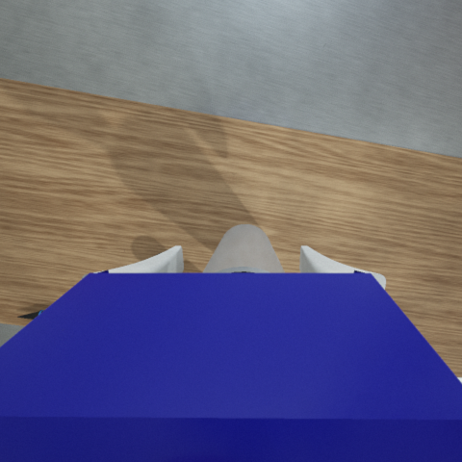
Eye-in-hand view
The gripper's remaining advance to be level with the spot at pixel (x=24, y=251) is 7.5 centimeters.
To bring the fingertips to the spot at pixel (x=72, y=215), the gripper must move 15.8 centimeters to the left, 0.6 centimeters up and 7.7 centimeters forward.
The TCP must translate sideways to align with the spot at pixel (x=24, y=251), by 21.1 centimeters to the left.
